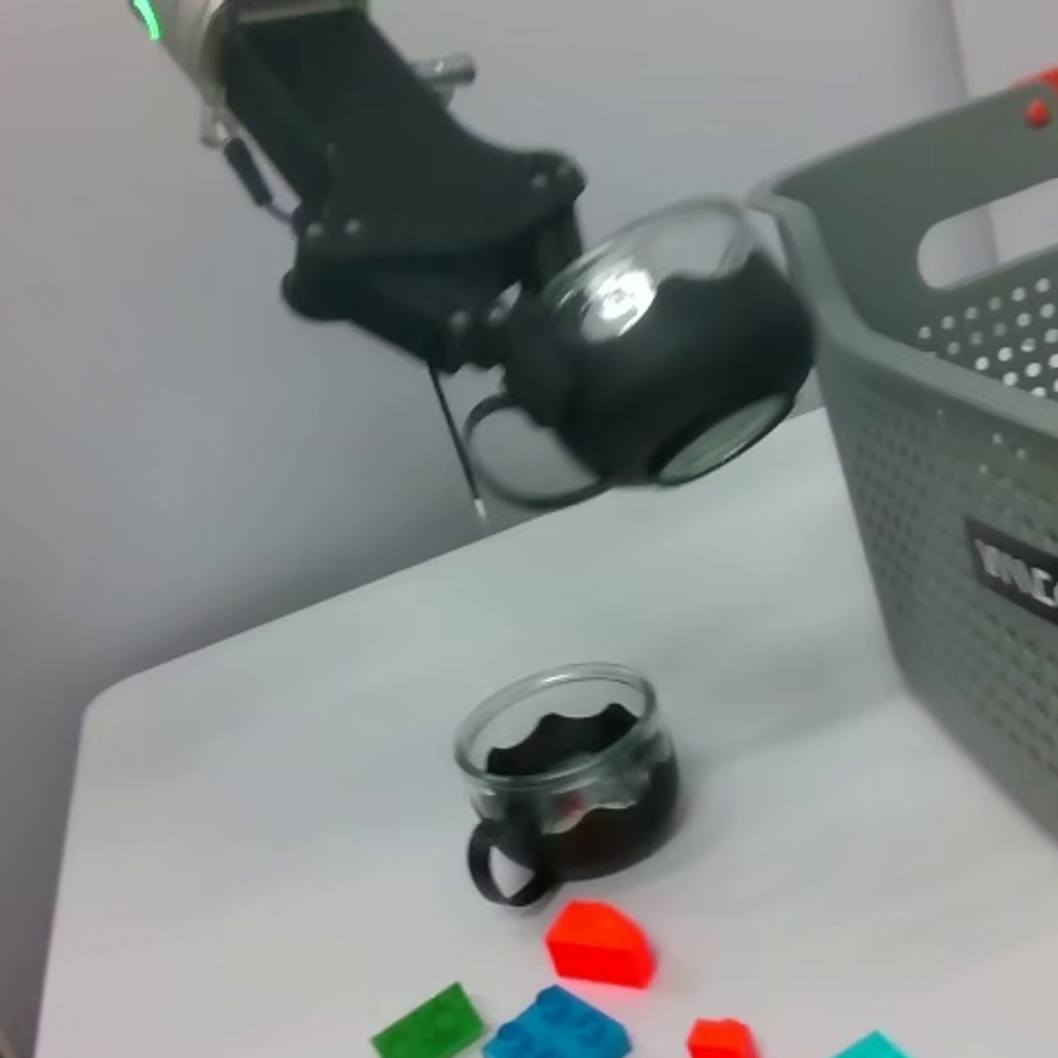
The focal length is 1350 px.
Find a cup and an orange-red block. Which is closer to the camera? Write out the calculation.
Cup: at (566, 762), depth: about 49.9 cm
Orange-red block: at (598, 945), depth: about 42.4 cm
Compare the depths: 42.4 < 49.9
Closer to the camera: orange-red block
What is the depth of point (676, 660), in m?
0.600
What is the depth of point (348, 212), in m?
0.403
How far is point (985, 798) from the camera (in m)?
0.451
